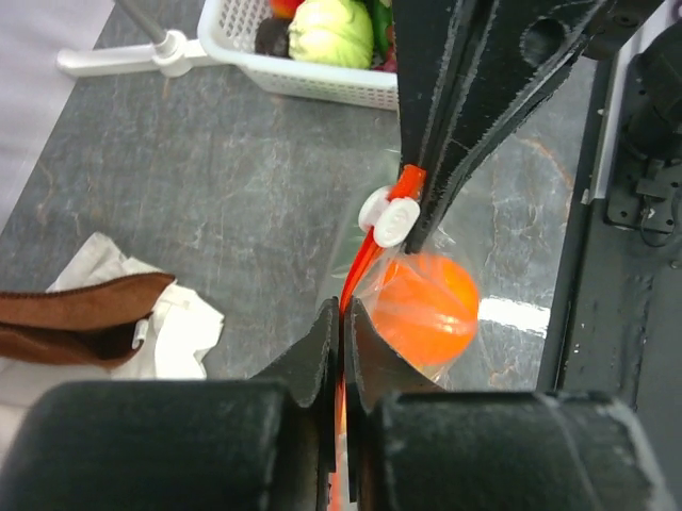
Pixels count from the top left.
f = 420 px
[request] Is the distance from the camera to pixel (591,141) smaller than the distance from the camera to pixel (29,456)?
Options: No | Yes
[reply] No
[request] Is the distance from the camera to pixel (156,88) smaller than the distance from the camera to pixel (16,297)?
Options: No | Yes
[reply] No
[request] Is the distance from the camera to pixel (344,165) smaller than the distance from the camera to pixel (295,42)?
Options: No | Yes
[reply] No
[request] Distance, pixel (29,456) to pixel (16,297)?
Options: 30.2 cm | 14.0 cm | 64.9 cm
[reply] 30.2 cm
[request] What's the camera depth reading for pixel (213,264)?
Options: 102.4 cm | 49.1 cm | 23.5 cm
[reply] 49.1 cm
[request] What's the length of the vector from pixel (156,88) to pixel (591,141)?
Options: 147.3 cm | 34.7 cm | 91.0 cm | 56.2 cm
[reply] 56.2 cm
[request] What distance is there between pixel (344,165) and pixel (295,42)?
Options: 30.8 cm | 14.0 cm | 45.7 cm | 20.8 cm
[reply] 14.0 cm
